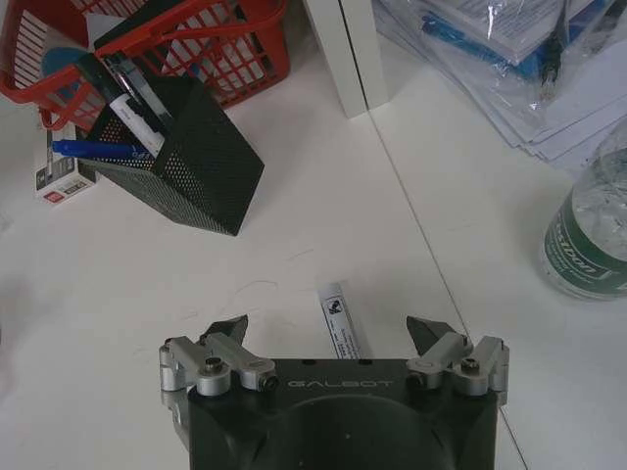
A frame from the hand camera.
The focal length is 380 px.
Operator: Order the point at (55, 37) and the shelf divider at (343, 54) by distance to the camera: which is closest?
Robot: That would be the shelf divider at (343, 54).
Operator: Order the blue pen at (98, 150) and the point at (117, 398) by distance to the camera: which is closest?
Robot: That would be the blue pen at (98, 150).
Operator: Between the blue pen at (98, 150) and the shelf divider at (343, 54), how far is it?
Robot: That's roughly 18.1 centimetres.
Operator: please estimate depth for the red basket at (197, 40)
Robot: 29.5 centimetres, roughly.
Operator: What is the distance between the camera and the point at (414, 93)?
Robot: Looks like 32.1 centimetres.
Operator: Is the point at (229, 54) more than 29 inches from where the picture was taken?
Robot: no
